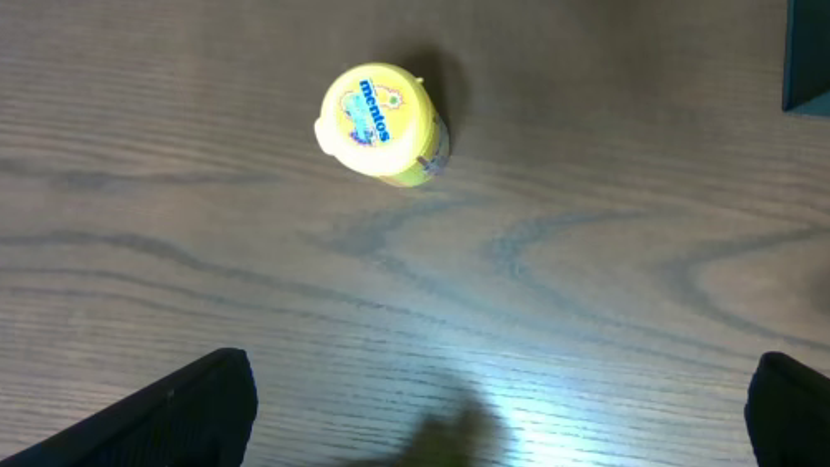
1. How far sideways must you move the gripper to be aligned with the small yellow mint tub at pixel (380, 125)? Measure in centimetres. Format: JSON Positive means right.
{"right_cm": -5.6}
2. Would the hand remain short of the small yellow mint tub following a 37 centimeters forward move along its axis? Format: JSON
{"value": false}
